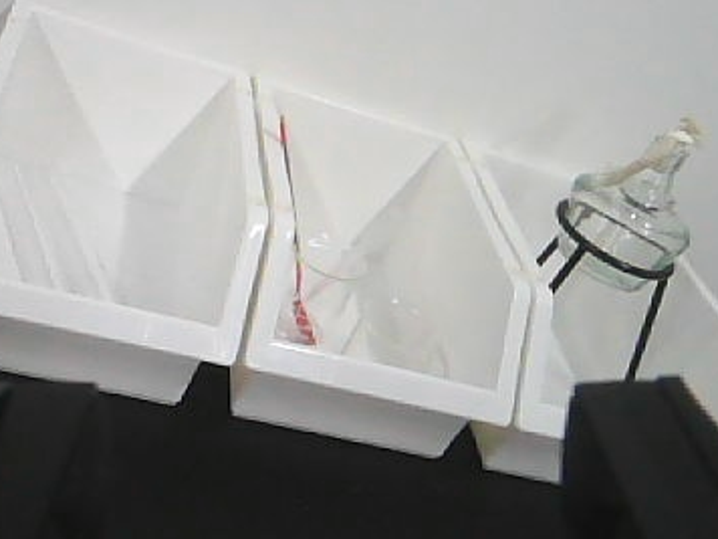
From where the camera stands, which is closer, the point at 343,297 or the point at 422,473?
the point at 422,473

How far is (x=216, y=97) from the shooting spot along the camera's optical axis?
64.3 centimetres

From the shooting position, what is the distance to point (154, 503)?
47.7cm

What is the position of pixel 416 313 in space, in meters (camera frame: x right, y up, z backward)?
(0.038, -0.029, -0.654)

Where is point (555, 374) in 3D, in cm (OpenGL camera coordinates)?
(13.9, -7.3, -71.2)

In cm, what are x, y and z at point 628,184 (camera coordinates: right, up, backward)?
(16.2, 5.1, -60.2)

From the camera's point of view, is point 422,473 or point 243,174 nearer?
point 243,174

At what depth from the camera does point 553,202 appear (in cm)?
73.4

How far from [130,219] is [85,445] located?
56.3cm

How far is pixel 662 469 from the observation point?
96 mm

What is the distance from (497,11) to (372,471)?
1.021ft

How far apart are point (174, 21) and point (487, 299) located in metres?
0.265

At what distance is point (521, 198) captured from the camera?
72.4 cm

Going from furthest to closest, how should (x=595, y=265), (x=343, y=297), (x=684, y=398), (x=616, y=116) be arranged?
1. (x=616, y=116)
2. (x=343, y=297)
3. (x=595, y=265)
4. (x=684, y=398)

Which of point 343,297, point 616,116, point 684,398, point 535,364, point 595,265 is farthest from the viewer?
point 616,116

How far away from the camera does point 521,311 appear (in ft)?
1.822

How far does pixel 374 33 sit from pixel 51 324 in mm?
303

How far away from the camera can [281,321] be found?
1.942ft

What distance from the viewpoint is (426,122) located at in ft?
2.288

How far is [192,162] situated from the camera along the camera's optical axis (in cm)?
63.9

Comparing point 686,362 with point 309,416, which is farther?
point 686,362

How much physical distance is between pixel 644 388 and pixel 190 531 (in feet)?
1.291

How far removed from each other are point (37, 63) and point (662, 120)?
17.22 inches
